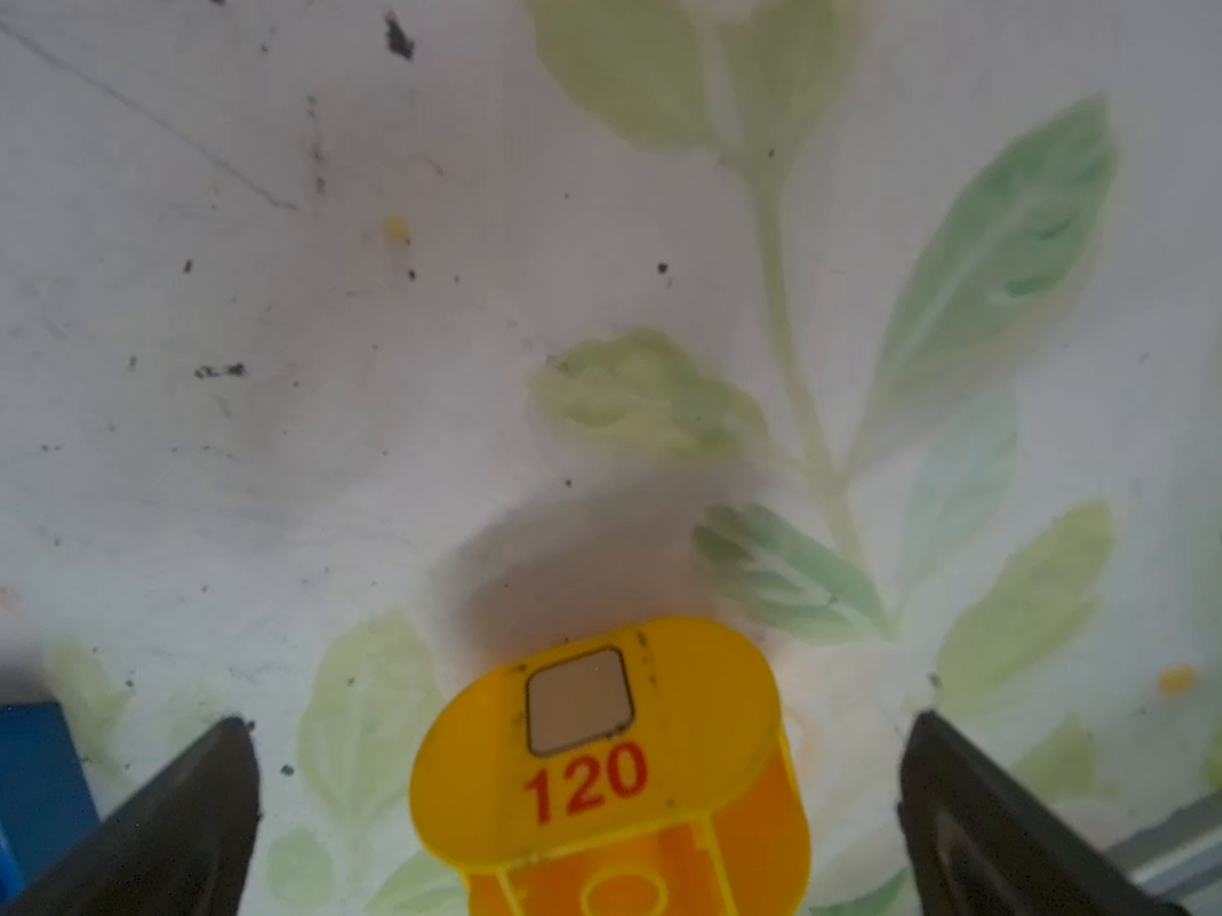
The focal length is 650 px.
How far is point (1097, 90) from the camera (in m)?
0.104
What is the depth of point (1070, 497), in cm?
12.8
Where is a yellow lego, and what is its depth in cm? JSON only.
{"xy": [606, 800], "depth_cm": 9.9}
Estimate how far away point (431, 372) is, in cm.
11.3
